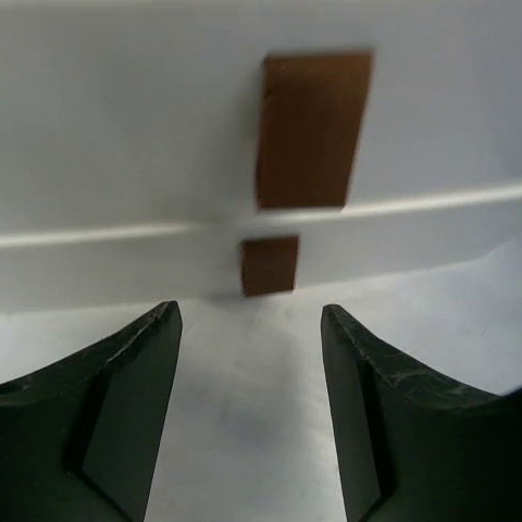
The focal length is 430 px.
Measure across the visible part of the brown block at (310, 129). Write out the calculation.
Actual size ≈ 2.1 cm
Edges: (260, 126), (358, 133)
Apparent size = √((358 - 260)² + (133 - 126)²) = 98 px
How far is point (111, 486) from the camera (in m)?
0.086
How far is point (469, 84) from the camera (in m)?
0.087
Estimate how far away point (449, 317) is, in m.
0.214
